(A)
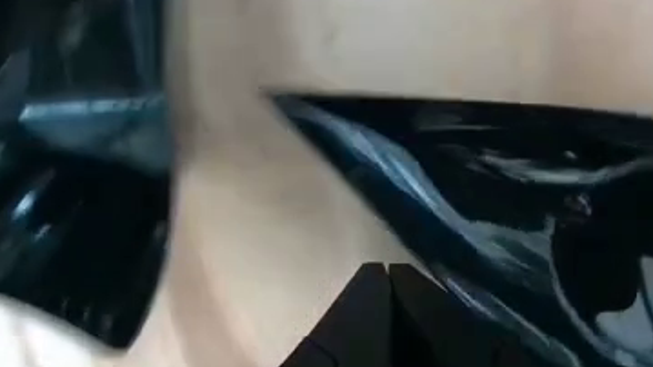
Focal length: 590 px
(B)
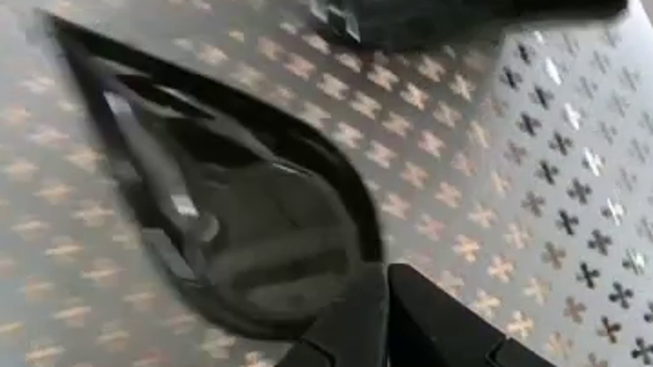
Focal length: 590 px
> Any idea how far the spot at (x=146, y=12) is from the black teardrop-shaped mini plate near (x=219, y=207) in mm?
Approx. 66 millimeters.
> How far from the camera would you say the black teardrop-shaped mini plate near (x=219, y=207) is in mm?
Approx. 155 millimeters.
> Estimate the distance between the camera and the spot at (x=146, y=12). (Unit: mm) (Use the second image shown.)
Approx. 176 millimeters.
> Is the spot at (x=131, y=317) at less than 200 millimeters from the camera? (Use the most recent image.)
Yes.
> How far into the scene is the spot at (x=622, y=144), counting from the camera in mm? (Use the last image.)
Approx. 177 millimeters.
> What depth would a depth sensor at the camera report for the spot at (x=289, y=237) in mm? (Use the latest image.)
Approx. 153 millimeters.
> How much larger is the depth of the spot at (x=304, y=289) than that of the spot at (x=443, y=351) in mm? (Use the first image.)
Approx. 53 millimeters.
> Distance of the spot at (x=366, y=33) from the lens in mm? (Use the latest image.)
Approx. 171 millimeters.
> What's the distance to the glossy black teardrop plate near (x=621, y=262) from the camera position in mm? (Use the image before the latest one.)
Approx. 96 millimeters.
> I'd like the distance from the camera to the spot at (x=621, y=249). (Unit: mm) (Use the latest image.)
Approx. 165 millimeters.
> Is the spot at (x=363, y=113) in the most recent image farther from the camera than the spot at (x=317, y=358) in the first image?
Yes.
